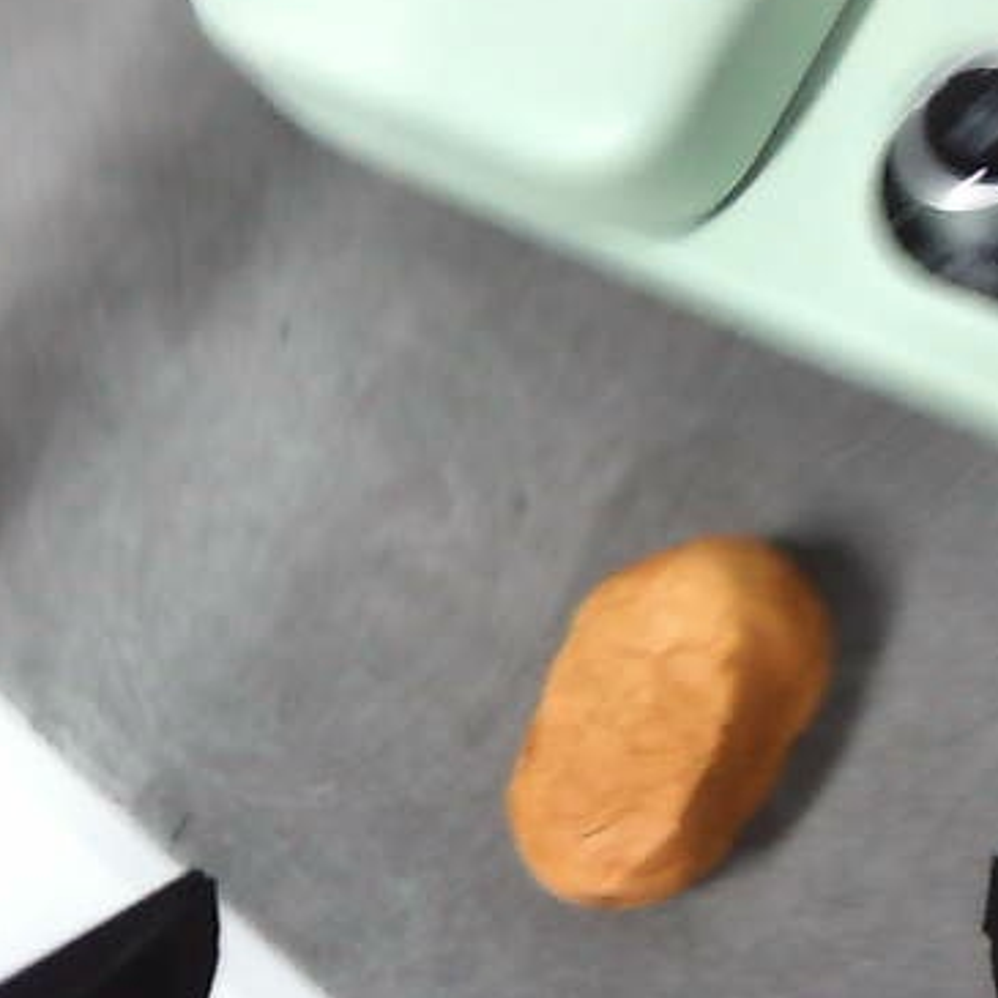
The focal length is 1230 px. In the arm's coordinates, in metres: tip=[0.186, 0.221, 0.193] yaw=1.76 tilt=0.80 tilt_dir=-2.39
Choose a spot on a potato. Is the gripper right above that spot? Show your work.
Potato: at (684, 682)
Going straight down, the gripper lands at: (980, 943)
Gap right in the picture ≈ -0.046 m
Gap up in the picture ≈ 0.052 m
Picture right, in the arm's axes = (cos(yaw), sin(yaw)) = (cos(1.76), sin(1.76)) = (-0.188, 0.982)
Picture up, in the arm's axes = (-sin(yaw), cos(yaw)) = (-0.982, -0.188)
Move = gap right · picture right + gap up · picture up = -0.046 · (-0.188, 0.982) + 0.052 · (-0.982, -0.188) = (-0.042, -0.055) m
Goal = tip + move = (0.186, 0.221) + (-0.042, -0.055) = (0.144, 0.166) m
Length of the move = √((-0.042)² + (-0.055)²) = 0.069 m
Lined up (within 0.02 m)? 0.069 ≥ 0.02, so no
